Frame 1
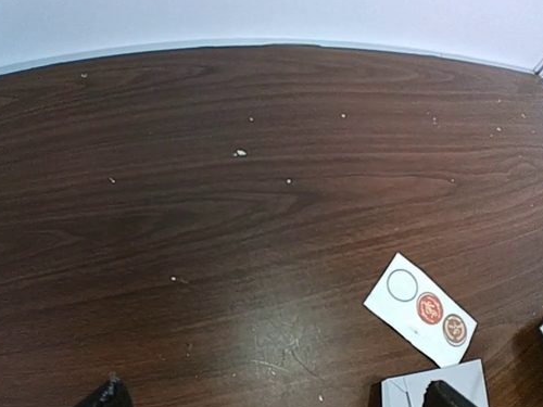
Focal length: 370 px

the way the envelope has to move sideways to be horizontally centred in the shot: left.
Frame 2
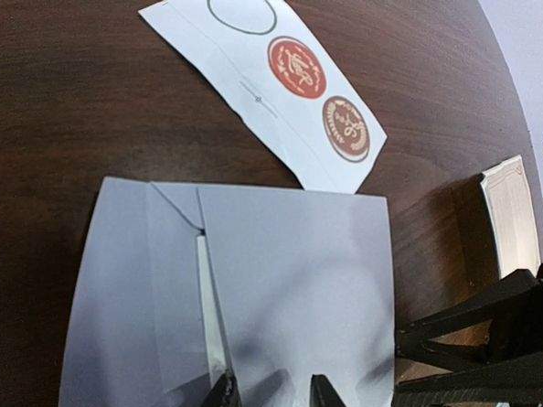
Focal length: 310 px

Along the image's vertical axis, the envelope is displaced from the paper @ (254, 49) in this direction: down.
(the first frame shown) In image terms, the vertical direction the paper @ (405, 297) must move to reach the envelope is down.
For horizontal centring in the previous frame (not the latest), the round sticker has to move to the left.
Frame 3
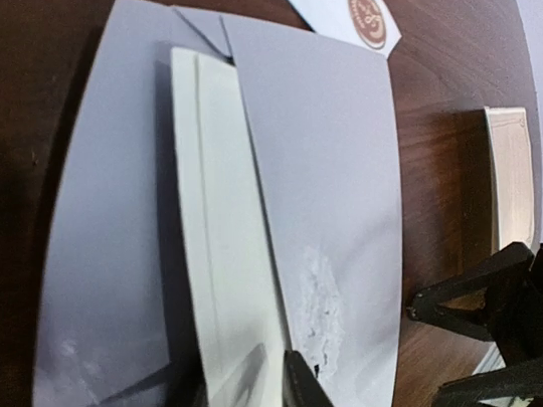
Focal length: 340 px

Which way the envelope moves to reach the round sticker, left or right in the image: right.
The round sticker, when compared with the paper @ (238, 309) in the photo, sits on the right.
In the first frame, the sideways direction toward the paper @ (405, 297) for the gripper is right.
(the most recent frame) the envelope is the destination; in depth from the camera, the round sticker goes closer
